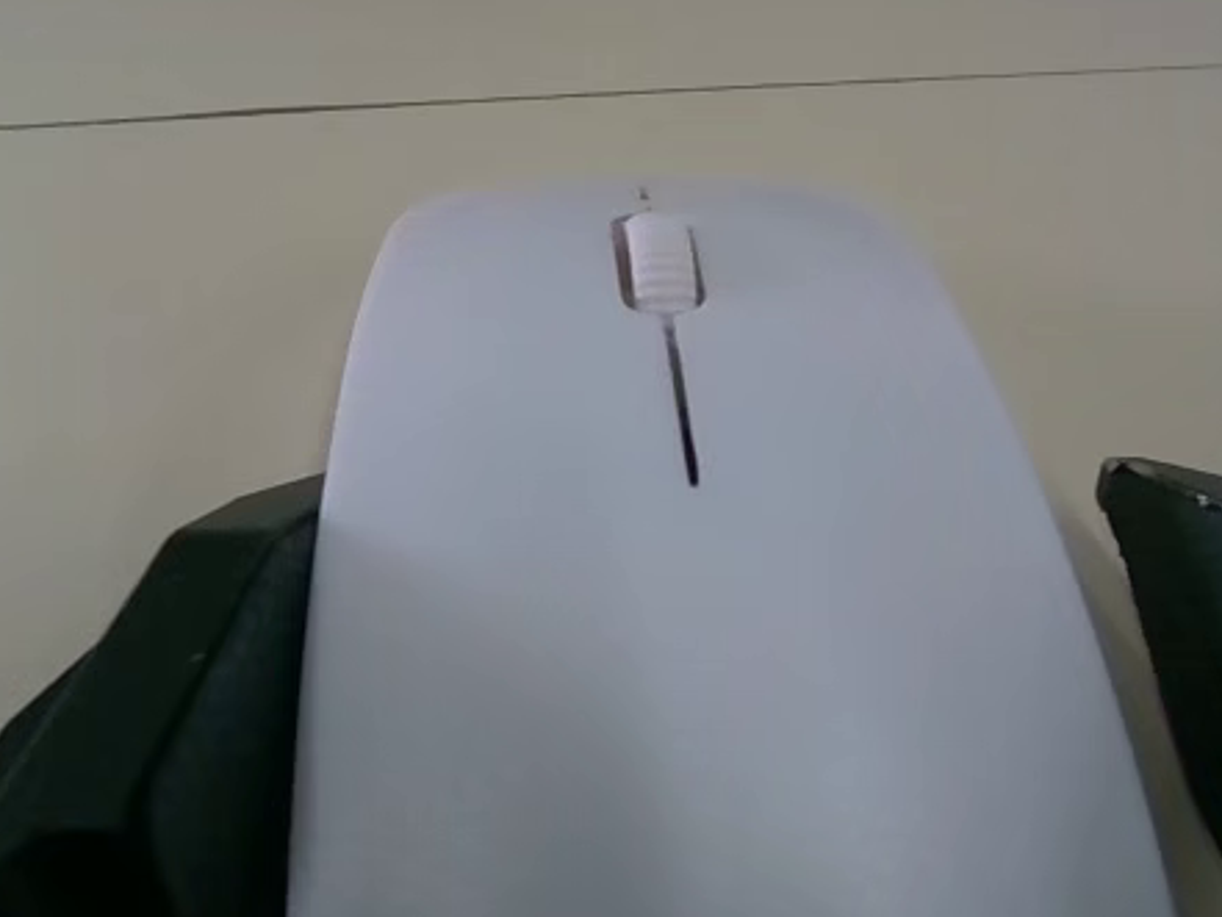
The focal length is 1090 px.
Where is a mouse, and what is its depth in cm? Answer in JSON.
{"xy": [719, 760], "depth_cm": 7.0}
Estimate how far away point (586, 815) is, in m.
0.067
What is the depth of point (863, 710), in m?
0.072
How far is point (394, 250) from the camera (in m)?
0.107
